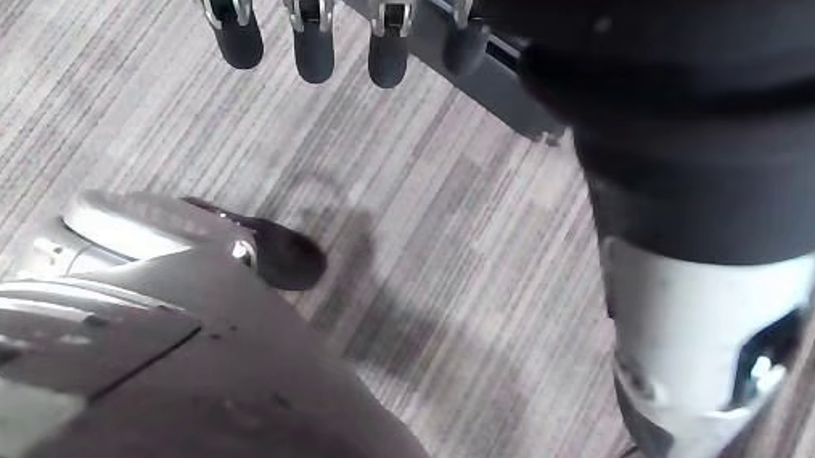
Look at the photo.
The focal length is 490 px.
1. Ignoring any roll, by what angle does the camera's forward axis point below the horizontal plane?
roughly 77 deg
